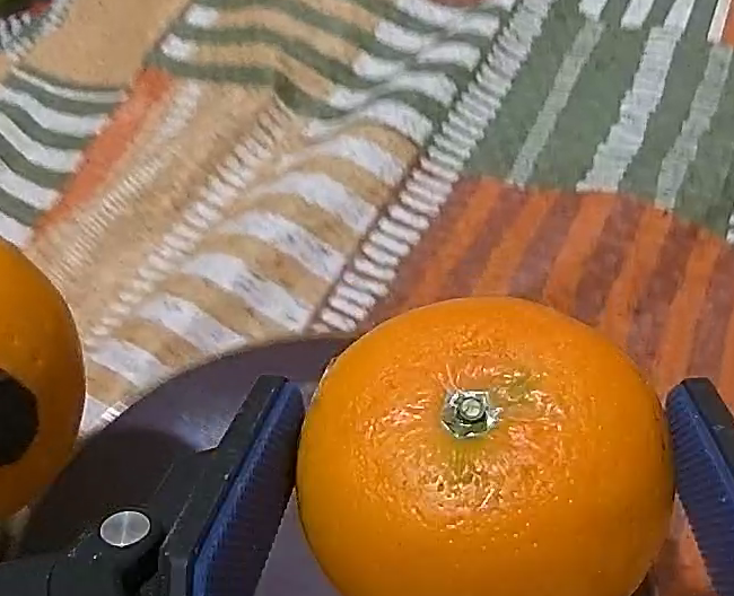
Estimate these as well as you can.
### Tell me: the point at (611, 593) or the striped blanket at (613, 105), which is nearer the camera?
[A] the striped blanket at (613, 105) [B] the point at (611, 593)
[B]

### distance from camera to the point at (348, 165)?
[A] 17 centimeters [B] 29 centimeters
[B]

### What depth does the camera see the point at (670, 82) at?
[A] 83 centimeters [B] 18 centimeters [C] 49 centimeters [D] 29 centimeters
[D]

